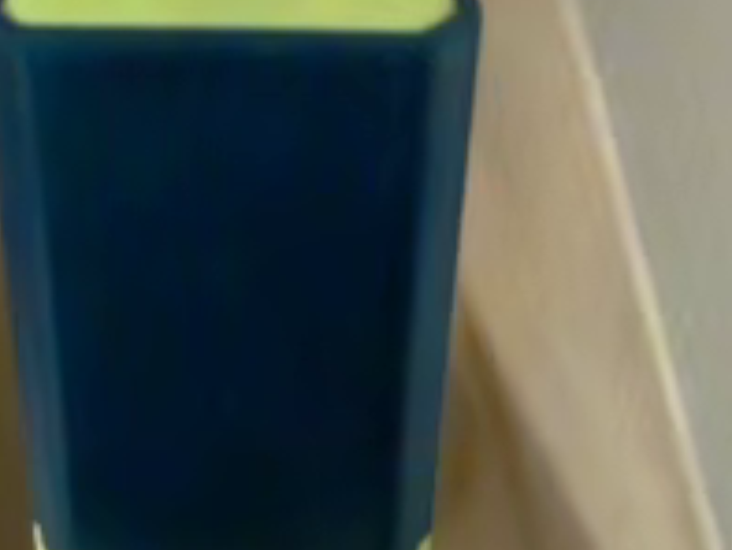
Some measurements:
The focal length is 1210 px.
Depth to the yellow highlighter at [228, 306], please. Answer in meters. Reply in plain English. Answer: The distance between the lens and the yellow highlighter at [228, 306] is 0.064 meters.
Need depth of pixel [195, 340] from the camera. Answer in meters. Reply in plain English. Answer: Looking through the camera, pixel [195, 340] is about 0.065 meters away.
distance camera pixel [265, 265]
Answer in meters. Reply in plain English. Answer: The depth of pixel [265, 265] is 0.063 meters.
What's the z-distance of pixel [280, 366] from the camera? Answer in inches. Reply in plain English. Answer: Relative to the camera, pixel [280, 366] sits at a depth of 2.6 inches.
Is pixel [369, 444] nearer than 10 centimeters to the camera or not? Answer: Yes
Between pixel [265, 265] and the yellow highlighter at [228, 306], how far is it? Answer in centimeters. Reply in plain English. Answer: Straight-line distance, the yellow highlighter at [228, 306] to pixel [265, 265]: 0.3 centimeters.
